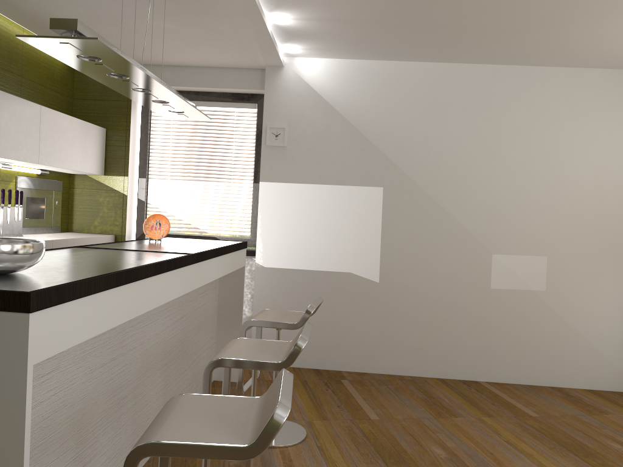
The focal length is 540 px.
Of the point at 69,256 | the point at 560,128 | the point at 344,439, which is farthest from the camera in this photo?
the point at 560,128

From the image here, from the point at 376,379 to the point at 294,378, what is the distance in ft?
2.31

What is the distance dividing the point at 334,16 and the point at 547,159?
224cm

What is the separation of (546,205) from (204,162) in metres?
3.11

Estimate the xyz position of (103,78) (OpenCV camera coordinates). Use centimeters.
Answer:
(-102, -76, 265)

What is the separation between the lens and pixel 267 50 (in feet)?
14.1

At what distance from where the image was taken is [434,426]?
362cm

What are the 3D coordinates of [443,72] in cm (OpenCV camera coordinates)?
(115, -139, 467)

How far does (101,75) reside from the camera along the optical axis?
2585mm

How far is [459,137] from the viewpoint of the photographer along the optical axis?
468cm

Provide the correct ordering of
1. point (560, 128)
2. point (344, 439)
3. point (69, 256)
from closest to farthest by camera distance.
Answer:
point (69, 256), point (344, 439), point (560, 128)

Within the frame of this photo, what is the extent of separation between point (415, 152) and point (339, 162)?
672 millimetres

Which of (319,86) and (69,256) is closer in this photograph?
(69,256)

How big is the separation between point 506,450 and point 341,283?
6.44 feet

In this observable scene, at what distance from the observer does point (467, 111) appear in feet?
15.3

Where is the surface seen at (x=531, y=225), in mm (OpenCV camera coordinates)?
(1899, -71, 4658)

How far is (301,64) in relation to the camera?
4754mm

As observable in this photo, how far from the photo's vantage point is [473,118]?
15.3ft

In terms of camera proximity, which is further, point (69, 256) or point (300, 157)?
point (300, 157)

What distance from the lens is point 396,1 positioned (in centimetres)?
342

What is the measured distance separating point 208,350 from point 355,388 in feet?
3.95

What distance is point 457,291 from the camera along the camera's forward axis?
4.72 m

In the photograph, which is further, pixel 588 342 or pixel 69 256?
pixel 588 342
